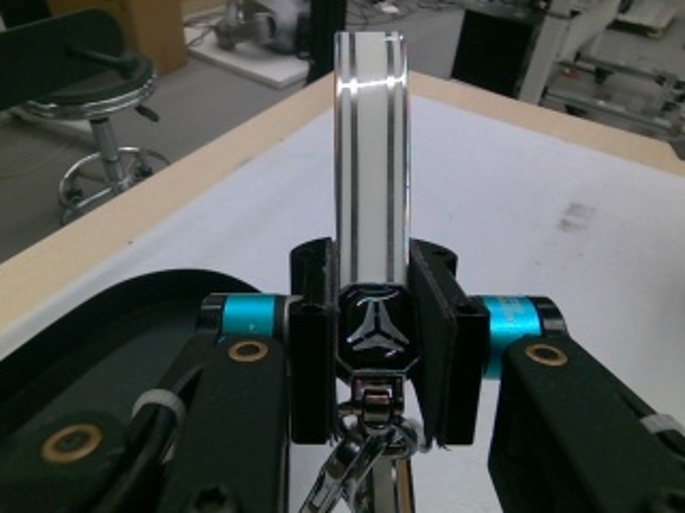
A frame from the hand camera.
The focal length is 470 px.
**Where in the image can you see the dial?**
No dial visible.

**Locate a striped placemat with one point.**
Not found.

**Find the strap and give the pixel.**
(x=373, y=150)

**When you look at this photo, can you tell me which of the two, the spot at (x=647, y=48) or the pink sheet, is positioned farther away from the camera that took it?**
No pink sheet visible.

